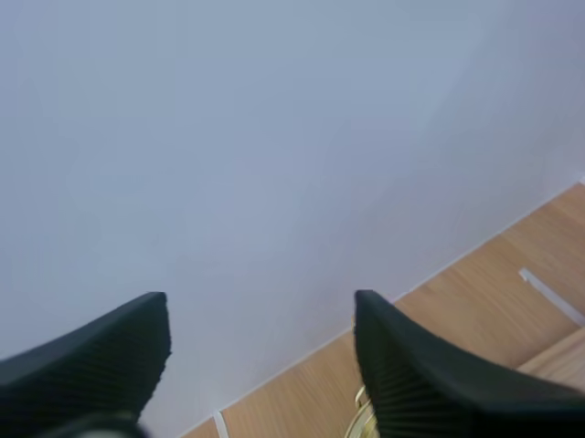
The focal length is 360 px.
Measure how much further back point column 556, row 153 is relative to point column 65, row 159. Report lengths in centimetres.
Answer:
Around 22.0 centimeters
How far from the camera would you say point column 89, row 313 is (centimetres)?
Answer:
Around 29.1 centimeters
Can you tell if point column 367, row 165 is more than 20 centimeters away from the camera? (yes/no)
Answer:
Yes
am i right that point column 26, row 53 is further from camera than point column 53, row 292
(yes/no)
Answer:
No
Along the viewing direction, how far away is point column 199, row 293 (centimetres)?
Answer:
Around 33.1 centimeters
